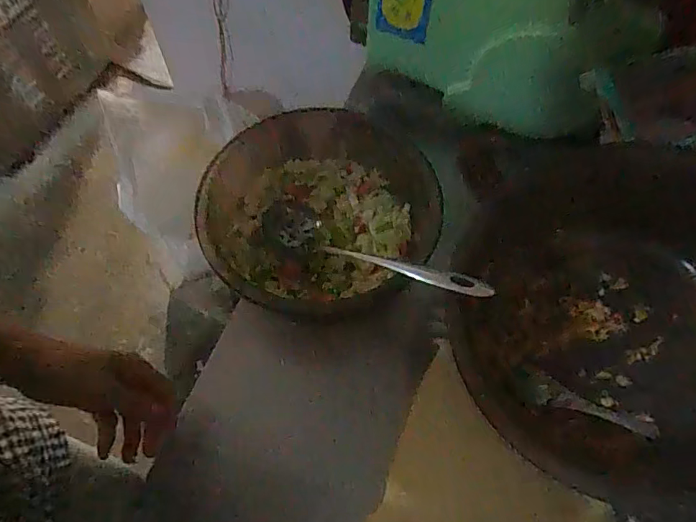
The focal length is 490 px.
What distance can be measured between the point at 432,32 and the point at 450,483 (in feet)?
1.635

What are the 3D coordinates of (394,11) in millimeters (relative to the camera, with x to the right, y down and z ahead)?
(56, -299, 585)

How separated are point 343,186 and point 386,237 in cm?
8.6

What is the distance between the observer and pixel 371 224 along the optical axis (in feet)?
1.896

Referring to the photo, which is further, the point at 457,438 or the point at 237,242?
the point at 237,242

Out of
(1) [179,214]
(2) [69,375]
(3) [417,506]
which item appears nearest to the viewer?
(2) [69,375]

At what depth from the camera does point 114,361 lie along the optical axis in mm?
438

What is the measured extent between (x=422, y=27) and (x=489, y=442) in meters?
0.464

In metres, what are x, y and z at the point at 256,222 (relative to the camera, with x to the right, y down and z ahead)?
(-0.111, -0.046, 0.589)

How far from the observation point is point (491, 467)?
1.554 ft

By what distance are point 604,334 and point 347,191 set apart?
330 millimetres

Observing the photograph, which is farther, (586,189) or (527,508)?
(586,189)

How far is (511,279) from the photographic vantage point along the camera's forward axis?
0.580 m

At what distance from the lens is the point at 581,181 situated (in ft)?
1.871

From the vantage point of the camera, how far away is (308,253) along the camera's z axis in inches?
22.75

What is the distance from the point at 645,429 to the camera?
1.625 ft

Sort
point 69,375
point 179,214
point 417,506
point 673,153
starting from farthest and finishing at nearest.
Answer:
1. point 179,214
2. point 673,153
3. point 417,506
4. point 69,375

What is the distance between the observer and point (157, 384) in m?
0.453

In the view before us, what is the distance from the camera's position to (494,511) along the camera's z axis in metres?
0.452

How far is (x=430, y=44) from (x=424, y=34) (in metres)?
0.017

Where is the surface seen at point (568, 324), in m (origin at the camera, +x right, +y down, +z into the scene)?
(0.242, 0.069, 0.542)

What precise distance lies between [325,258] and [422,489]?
26.3cm
